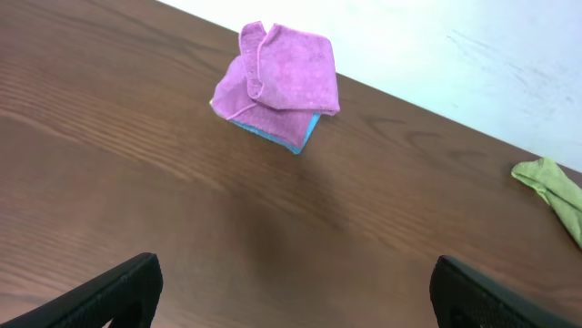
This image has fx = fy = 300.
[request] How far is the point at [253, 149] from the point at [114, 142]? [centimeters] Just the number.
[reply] 20.3
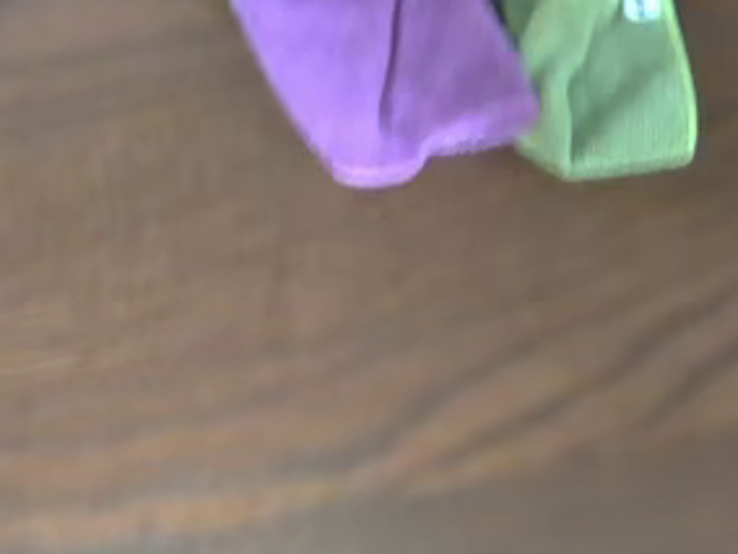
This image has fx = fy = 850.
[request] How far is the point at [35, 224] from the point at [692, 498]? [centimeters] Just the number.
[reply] 29.6
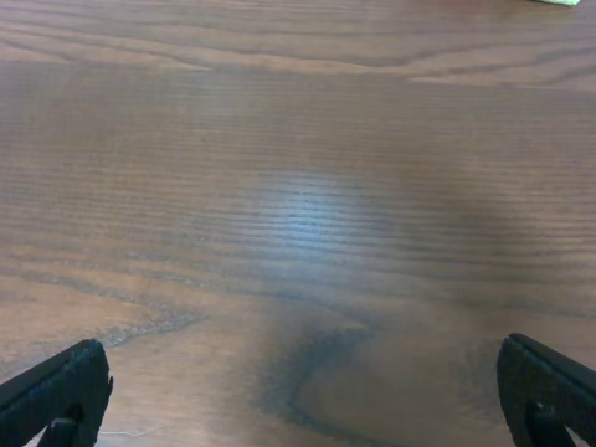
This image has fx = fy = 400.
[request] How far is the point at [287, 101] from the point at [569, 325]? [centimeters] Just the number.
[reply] 20.7
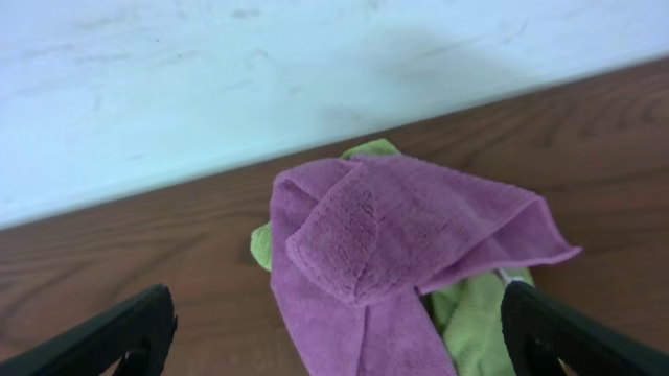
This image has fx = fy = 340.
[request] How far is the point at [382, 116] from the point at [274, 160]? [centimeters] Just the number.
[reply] 11.9
